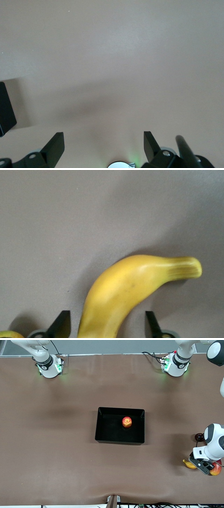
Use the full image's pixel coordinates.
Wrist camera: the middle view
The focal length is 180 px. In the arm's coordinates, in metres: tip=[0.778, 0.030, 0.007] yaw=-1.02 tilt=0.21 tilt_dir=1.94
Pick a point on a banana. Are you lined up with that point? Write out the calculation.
Banana: pixel (120, 288)
Going straight down, the gripper lands at: (107, 324)
Error right in the picture ≈ 0.021 m
Error up in the picture ≈ 0.041 m
Picture right, in the arm's axes = (cos(yaw), sin(yaw)) = (cos(-1.02), sin(-1.02)) = (0.523, -0.852)
Picture up, in the arm's axes = (-sin(yaw), cos(yaw)) = (0.852, 0.523)
Move = error right × picture right + error up × picture up = 0.021 × (0.523, -0.852) + 0.041 × (0.852, 0.523) = (0.046, 0.004) m
Goal = tip + move = (0.778, 0.030) + (0.046, 0.004) = (0.824, 0.034) m
Length of the move = √(0.046² + 0.004²) = 0.046 m
Lined up (within 0.02 m)? 0.046 ≥ 0.02, so no
